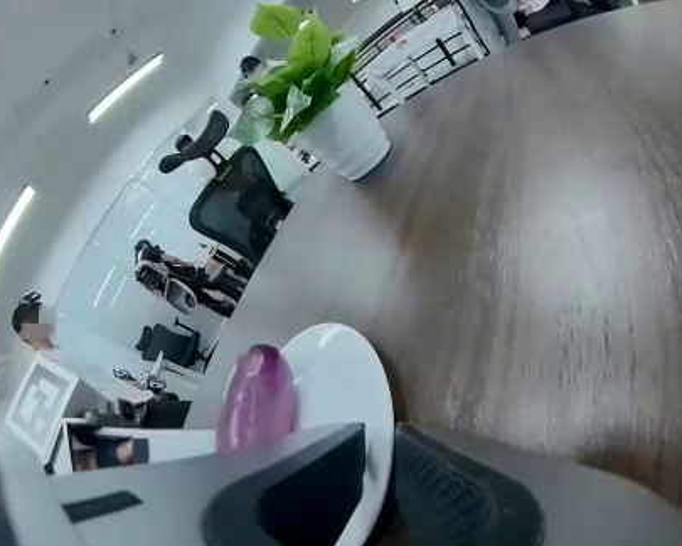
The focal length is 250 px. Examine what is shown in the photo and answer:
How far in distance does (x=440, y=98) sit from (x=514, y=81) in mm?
123

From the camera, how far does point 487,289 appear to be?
112 mm

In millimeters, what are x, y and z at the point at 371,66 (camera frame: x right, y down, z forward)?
(226, -2008, 2144)

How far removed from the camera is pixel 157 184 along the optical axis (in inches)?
138.72

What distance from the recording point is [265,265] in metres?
0.465

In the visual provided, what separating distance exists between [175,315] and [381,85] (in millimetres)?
3911

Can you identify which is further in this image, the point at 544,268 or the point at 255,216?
the point at 255,216

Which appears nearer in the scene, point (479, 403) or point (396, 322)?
point (479, 403)

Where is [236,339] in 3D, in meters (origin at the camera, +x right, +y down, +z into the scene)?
(-0.161, 0.098, 0.374)

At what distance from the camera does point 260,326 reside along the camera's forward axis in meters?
0.325

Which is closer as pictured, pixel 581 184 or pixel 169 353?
pixel 581 184

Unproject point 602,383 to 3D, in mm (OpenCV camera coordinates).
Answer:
(87, 36, 54)

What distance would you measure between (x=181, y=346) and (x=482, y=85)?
12.722 ft

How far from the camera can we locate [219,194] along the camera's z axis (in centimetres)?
110.9

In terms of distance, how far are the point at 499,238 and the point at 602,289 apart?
2.39 inches

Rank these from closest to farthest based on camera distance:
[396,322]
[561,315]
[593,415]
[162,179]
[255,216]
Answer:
[593,415] → [561,315] → [396,322] → [255,216] → [162,179]

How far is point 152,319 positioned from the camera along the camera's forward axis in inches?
132.13

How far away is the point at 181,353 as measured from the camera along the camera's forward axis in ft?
10.161

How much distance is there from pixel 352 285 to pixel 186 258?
423.2 cm

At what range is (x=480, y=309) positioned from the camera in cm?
10.9

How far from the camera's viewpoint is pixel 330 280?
24.1 centimetres

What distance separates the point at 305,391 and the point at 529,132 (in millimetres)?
249

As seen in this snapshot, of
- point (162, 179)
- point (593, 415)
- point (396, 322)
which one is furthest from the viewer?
point (162, 179)
